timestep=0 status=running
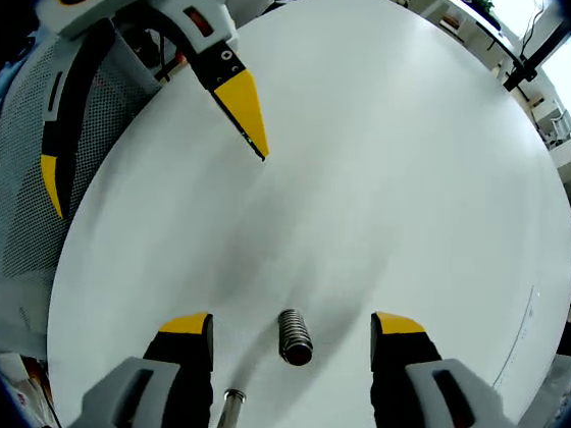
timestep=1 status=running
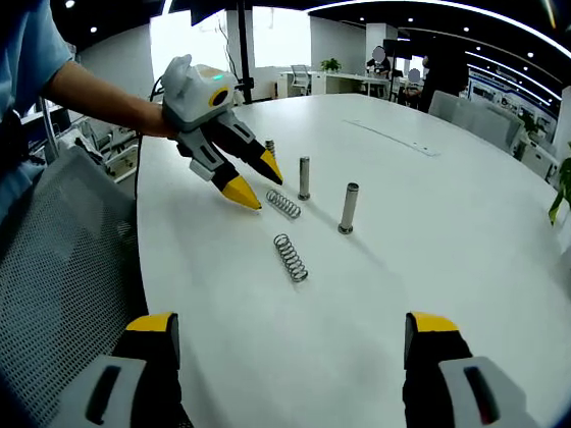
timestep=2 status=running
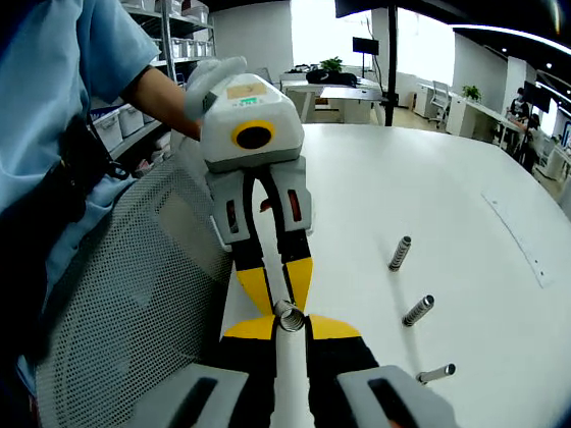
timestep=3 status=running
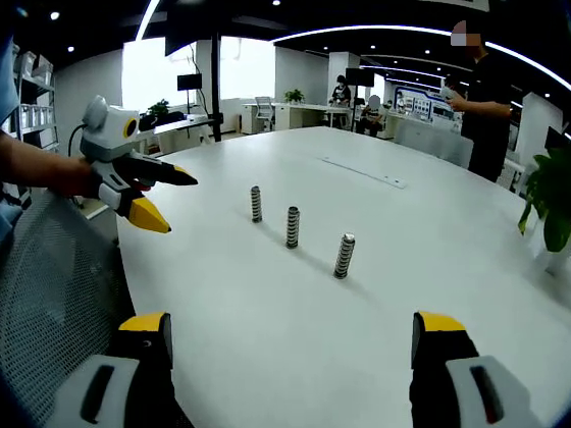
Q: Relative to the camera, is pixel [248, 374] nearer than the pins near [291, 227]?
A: yes
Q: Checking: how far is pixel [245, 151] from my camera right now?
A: about 71.4 cm
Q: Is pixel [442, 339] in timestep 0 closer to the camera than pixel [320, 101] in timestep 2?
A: yes
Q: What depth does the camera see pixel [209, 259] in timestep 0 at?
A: about 14.1 cm
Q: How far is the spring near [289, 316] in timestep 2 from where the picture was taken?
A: about 11.8 cm
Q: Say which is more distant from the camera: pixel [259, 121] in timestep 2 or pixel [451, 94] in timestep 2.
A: pixel [451, 94] in timestep 2
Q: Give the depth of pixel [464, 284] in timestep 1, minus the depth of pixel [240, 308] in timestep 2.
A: -8.0 cm
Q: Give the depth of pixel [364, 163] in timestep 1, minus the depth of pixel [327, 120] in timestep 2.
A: -272.4 cm
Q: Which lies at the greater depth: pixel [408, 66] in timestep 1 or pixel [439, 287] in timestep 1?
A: pixel [408, 66] in timestep 1
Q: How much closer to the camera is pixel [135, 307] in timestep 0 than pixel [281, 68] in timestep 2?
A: 342.3 cm
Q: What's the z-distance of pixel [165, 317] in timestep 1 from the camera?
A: about 9.0 cm
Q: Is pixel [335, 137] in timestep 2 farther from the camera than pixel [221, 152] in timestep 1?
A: yes
